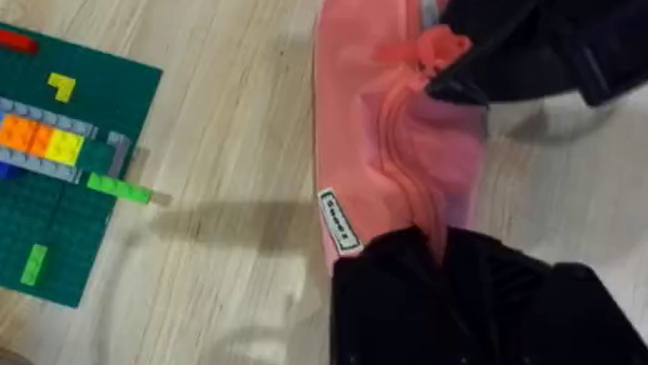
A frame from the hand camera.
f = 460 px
How far is the surface at (219, 341) from me, looking through this camera in metres? Answer in a sentence.
The depth of the surface at (219, 341) is 0.277 m.
What is the distance between the camera and the surface at (637, 1) in metres? Answer in a sentence.
The surface at (637, 1) appears at a camera distance of 0.122 m.
Looking at this photo, what's the depth of the surface at (488, 18) in metres? Answer in a sentence.
The surface at (488, 18) sits 0.173 m from the camera.
the surface at (261, 78) further from lens than the surface at (592, 4)
Yes.
What's the length of the vector from the surface at (488, 18) to the surface at (634, 269) in metres? Answer in a sentence.
A string stretched from the surface at (488, 18) to the surface at (634, 269) would measure 0.217 m.
What's the camera depth reading for the surface at (0, 72) in metres? Answer in a sentence.
In this image, the depth of the surface at (0, 72) is roughly 0.298 m.
Can you estimate how far the surface at (219, 341) is from the surface at (0, 72) in metres? Answer in a sentence.
Measured in 3D, the distance from the surface at (0, 72) to the surface at (219, 341) is 0.224 m.
I want to know how far the surface at (634, 269) is from the camera. Use metres. Answer in a sentence.
The camera sees the surface at (634, 269) at a depth of 0.292 m.
